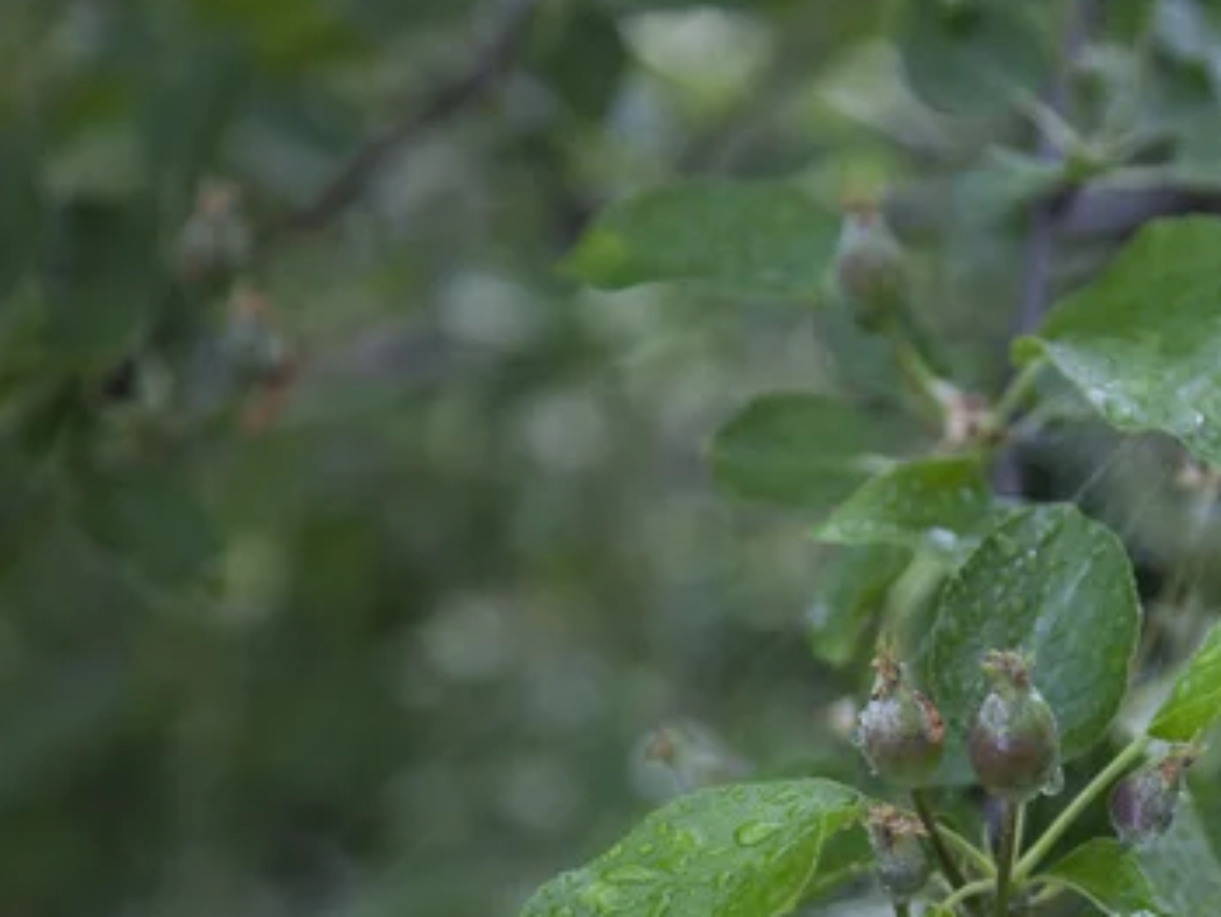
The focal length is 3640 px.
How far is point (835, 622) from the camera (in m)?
0.487
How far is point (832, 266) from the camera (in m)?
0.526
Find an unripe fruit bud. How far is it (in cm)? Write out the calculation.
Position in the image: (1013, 733)
Edge pixels: (1002, 653), (1023, 796)
Size in pixels = sqrt((1023 - 1002)**2 + (796 - 653)**2) = 145 px
Physical size ~ 1.6 cm
Depth = focal length * physical size / size in pixels = 3640 * 1.6 / 145 = 40.2 cm
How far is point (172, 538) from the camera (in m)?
0.644
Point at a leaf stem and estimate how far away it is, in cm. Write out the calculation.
Position in the image: (1079, 807)
Edge pixels: (1020, 873), (1142, 737)
Size in pixels = sqrt((1142 - 1020)**2 + (873 - 737)**2) = 183 px
Physical size ~ 2.2 cm
Depth = focal length * physical size / size in pixels = 3640 * 2.2 / 183 = 43.8 cm
